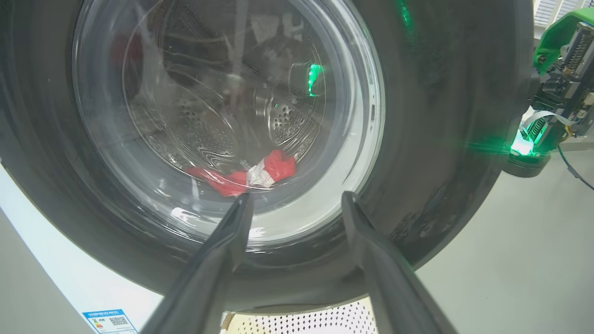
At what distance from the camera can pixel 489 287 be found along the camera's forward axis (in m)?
0.609

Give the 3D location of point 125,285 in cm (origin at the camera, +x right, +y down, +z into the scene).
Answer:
(-28.9, 17.8, 36.8)

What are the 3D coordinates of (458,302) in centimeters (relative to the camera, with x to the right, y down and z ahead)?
(42.6, 32.4, 57.7)

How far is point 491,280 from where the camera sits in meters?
0.630

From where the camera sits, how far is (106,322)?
40.4cm

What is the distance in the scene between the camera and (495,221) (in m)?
0.869

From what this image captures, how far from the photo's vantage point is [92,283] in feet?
1.158

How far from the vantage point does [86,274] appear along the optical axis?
1.121ft

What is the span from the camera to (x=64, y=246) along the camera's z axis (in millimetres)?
309

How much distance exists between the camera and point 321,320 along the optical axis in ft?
1.621

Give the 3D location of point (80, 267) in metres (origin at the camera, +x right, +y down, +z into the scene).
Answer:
(-0.336, 0.135, 0.333)

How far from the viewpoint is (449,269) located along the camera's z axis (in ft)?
2.185
